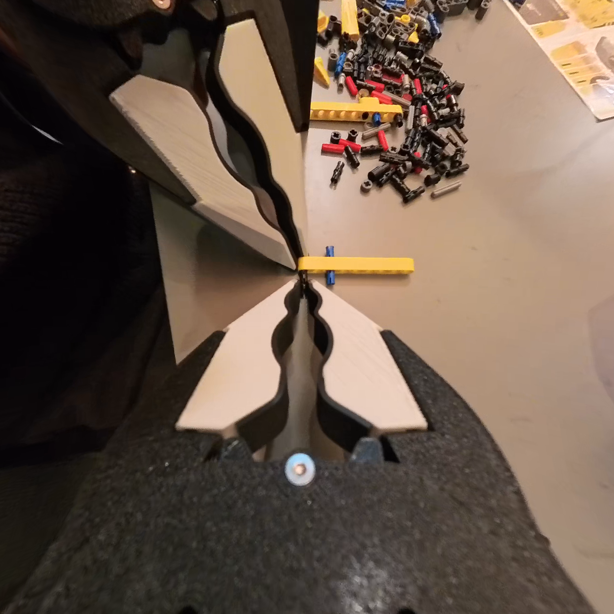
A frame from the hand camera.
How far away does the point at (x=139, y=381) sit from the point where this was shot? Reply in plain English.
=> The depth is 241 mm.
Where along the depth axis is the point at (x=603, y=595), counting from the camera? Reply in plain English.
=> About 124 mm.
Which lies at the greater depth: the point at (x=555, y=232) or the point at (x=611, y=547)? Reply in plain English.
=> That would be the point at (x=555, y=232).
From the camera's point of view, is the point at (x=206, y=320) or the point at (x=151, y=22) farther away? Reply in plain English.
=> The point at (x=206, y=320) is the more distant one.
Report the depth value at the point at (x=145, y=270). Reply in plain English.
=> Close to 230 mm.
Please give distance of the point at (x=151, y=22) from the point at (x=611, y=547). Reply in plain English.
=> About 302 mm, straight-line.
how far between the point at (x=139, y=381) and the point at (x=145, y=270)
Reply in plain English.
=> Looks like 104 mm.
